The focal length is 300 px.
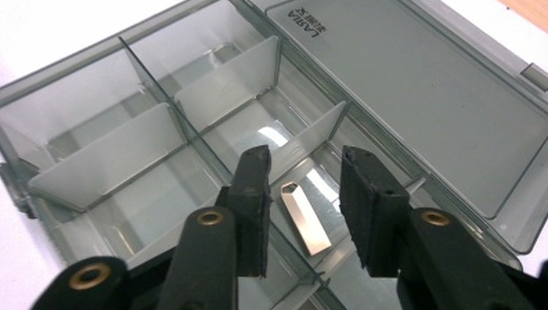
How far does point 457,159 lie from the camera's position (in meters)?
0.17

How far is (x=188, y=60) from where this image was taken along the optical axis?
18.8cm

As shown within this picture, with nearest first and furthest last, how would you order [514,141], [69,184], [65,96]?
[69,184] → [65,96] → [514,141]

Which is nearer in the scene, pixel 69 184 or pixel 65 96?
pixel 69 184

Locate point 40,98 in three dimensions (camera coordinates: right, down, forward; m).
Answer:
(-0.108, -0.026, 0.141)

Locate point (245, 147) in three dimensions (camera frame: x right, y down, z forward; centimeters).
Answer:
(-1.6, -0.4, 17.2)

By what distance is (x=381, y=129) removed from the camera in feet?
0.44

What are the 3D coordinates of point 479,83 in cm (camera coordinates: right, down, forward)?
(13.7, -4.8, 19.5)

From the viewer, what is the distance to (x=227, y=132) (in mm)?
174

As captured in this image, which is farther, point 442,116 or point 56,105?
point 442,116

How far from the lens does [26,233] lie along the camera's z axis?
0.480 ft

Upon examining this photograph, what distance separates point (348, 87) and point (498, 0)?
174 millimetres

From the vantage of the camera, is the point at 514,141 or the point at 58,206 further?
the point at 514,141

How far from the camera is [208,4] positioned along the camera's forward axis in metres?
0.16

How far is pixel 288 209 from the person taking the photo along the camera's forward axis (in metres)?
0.15

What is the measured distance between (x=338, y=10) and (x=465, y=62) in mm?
95

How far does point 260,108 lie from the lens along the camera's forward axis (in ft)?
0.59

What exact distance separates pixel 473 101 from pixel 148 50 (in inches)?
7.85

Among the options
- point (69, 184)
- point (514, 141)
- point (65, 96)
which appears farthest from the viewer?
point (514, 141)

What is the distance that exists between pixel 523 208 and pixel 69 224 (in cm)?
22.2

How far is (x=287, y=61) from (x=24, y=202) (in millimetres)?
139

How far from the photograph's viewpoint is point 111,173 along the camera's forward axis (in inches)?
5.68

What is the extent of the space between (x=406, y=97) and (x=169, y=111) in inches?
5.55
